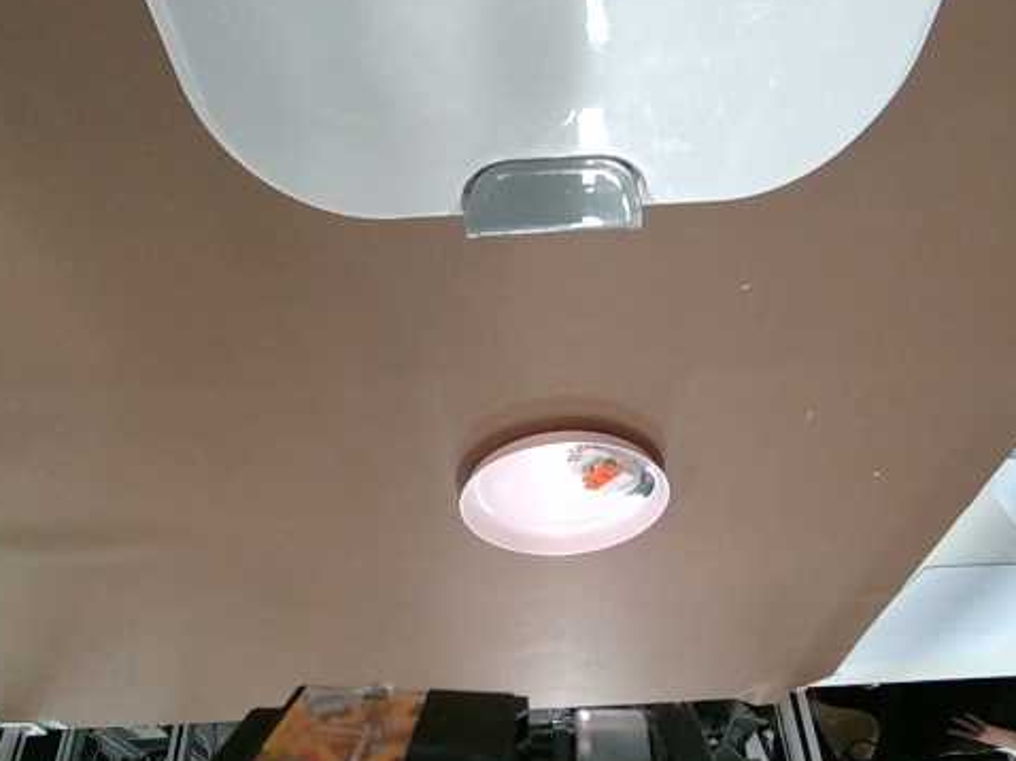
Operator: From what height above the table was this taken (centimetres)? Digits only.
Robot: 39.2
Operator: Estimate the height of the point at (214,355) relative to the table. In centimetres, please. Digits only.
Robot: 0.0
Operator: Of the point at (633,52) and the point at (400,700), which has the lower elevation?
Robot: point at (633,52)
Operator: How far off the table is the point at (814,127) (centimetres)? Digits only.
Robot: 15.2
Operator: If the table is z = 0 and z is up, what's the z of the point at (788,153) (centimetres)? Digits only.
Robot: 15.3
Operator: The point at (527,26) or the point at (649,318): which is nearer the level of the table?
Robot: point at (649,318)
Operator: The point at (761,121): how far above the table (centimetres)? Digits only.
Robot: 15.3
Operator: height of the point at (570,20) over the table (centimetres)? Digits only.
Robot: 15.3
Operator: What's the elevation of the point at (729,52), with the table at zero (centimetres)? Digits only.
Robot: 15.2
